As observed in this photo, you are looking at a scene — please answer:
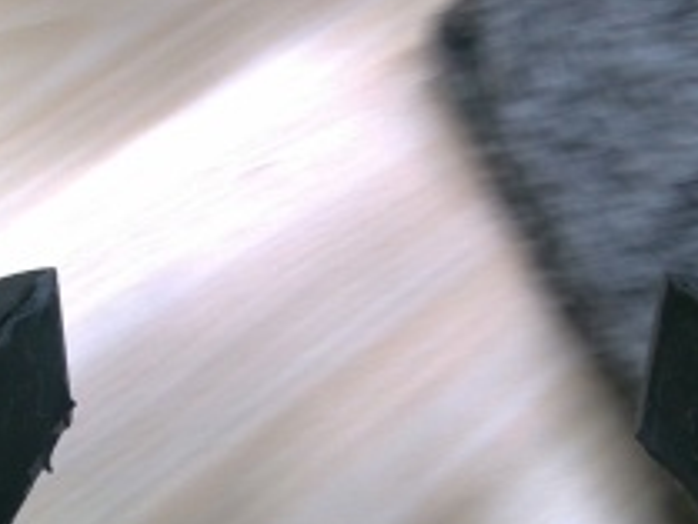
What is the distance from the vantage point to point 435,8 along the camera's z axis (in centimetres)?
18.4

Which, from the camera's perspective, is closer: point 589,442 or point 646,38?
point 589,442

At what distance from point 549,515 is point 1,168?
13.0 cm

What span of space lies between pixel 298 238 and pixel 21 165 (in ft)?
0.204

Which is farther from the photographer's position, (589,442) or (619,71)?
(619,71)

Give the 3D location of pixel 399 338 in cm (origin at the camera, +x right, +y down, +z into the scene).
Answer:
(1.0, 1.5, 14.5)

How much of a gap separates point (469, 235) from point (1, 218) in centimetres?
9.8

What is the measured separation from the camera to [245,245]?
15.0 cm

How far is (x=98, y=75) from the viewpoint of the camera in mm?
164

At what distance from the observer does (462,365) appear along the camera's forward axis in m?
0.144

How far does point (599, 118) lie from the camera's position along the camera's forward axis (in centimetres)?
15.9

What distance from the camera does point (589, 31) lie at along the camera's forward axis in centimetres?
16.3

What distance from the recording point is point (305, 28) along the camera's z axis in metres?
0.176

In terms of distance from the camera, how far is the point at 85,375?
0.134 meters

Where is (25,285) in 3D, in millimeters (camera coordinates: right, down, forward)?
(-41, 3, 88)

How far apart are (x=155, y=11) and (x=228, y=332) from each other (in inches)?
3.34

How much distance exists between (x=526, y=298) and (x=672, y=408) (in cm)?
5.9

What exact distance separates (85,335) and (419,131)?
85mm

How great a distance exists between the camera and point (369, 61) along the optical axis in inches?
6.85

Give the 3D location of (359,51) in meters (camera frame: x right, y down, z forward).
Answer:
(0.002, -0.050, 0.175)

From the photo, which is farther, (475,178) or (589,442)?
(475,178)
